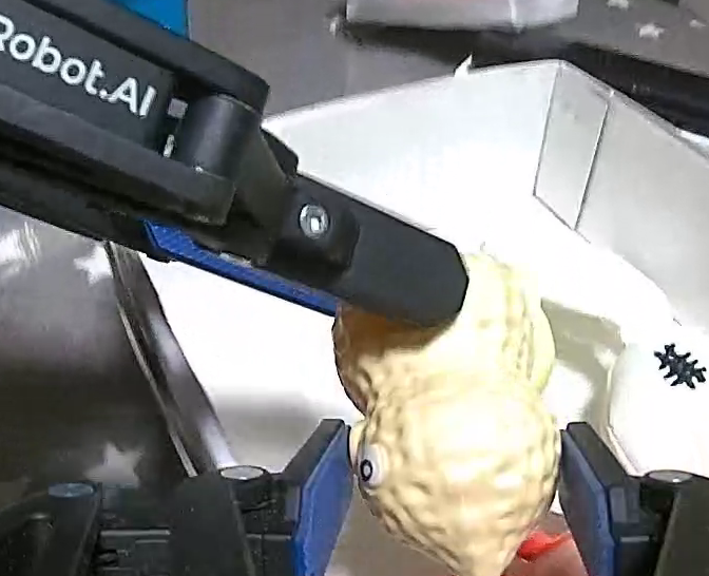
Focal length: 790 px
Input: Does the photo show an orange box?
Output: no
Input: Find a peanut toy. Give the pixel, then the depth in centimeters. Answer "missing" if you can't see it.
Output: <455, 428>, 13 centimetres
